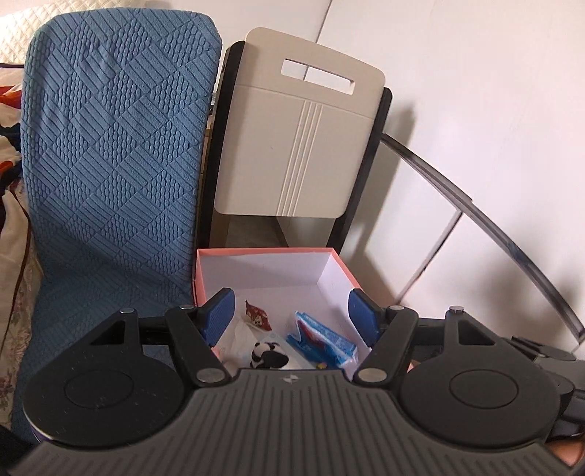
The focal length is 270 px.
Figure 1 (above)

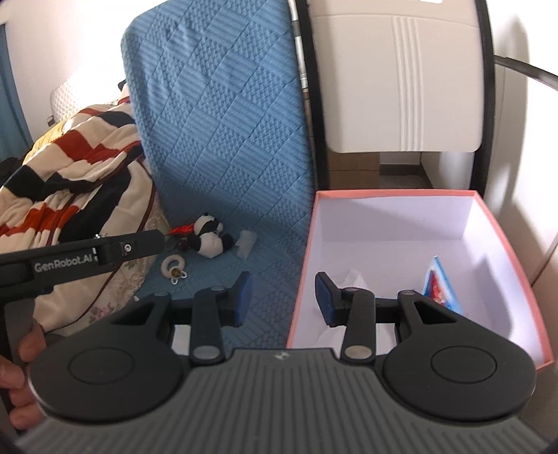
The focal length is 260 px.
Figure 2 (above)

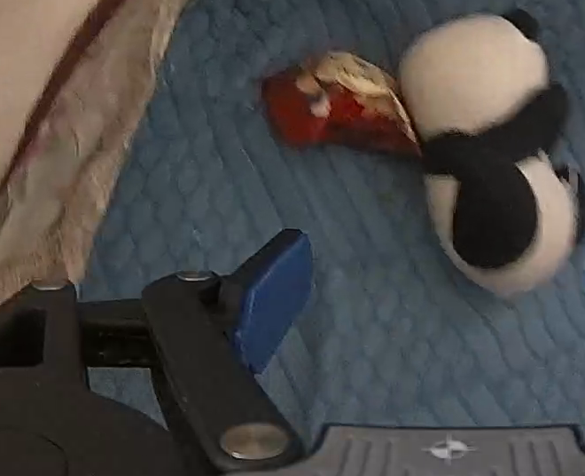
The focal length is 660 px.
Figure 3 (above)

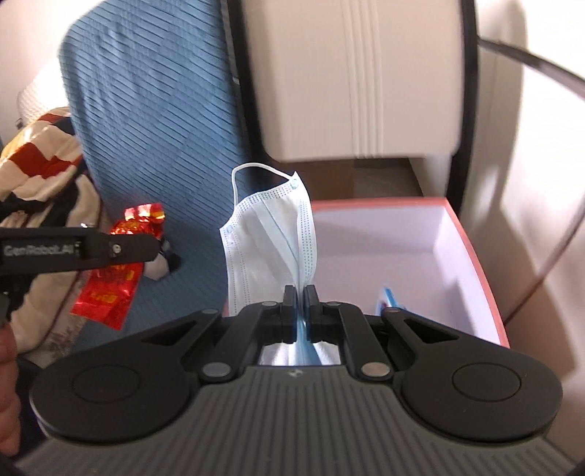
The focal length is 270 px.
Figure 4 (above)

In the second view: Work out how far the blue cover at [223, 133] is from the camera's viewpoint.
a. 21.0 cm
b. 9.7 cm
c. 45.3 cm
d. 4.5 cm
c

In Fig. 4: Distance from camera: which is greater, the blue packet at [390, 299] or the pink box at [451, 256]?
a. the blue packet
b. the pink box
b

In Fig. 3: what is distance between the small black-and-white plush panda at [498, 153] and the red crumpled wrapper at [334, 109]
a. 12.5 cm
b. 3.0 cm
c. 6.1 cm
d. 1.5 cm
c

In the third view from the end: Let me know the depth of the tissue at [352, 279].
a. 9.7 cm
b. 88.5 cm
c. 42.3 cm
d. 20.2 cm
c

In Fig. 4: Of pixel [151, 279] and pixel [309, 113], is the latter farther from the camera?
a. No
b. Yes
a

